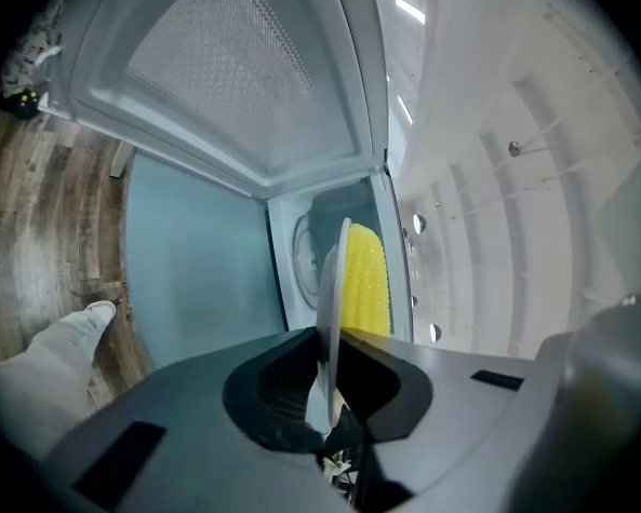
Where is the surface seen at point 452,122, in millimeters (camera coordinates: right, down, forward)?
(2360, -2412, 1905)

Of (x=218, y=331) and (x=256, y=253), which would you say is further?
(x=256, y=253)

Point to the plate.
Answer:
[331,302]

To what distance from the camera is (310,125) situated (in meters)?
0.150

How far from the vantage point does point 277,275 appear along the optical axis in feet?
1.128

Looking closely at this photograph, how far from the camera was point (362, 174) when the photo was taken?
25.1cm

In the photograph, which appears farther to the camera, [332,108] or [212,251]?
[212,251]

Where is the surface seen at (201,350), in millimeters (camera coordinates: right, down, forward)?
(-148, 117, 162)

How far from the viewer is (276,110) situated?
0.123 meters

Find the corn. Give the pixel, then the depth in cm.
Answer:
(368, 281), 10.6 cm

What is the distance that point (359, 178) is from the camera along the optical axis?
25.9 centimetres

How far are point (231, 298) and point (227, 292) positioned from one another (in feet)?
0.041

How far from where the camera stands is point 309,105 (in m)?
0.122

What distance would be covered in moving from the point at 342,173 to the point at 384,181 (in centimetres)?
7.1

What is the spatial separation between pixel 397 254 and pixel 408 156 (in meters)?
4.075

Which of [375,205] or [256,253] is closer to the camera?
[375,205]

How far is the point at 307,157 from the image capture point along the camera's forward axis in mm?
207

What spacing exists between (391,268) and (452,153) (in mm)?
4724

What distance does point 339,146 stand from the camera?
0.617 ft
